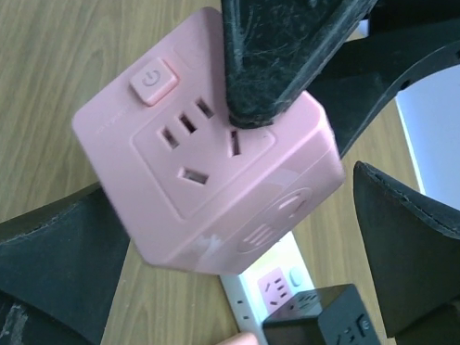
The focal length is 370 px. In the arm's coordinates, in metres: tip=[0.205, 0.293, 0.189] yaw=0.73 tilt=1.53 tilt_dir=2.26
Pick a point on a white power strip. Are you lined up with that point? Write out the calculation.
White power strip: pixel (278, 275)
Going straight down, the gripper lands at: (82, 261)
Offset right in the picture ≈ 0.156 m
Offset up in the picture ≈ 0.011 m, after correcting for the viewing angle (in raw pixels, the point is below the landing spot)
Picture right, in the arm's axes = (cos(yaw), sin(yaw)) = (cos(0.73), sin(0.73)) = (0.745, 0.667)
Picture up, in the arm's axes = (-sin(yaw), cos(yaw)) = (-0.667, 0.745)
Move = offset right * picture right + offset up * picture up = 0.156 * (0.745, 0.667) + 0.011 * (-0.667, 0.745) = (0.109, 0.112) m
Goal = tip + move = (0.205, 0.293) + (0.109, 0.112) = (0.314, 0.405) m
Length of the move = sqrt(0.109^2 + 0.112^2) = 0.156 m
Lined up (within 0.02 m)? 0.156 >= 0.02, so no
